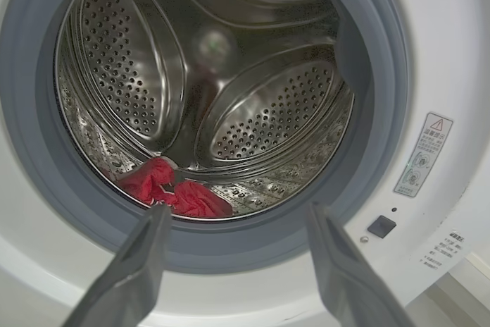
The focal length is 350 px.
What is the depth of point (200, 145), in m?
0.732
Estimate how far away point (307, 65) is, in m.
0.653
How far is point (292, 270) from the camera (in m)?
0.398
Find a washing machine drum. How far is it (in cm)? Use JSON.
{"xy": [205, 70], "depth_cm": 64.6}
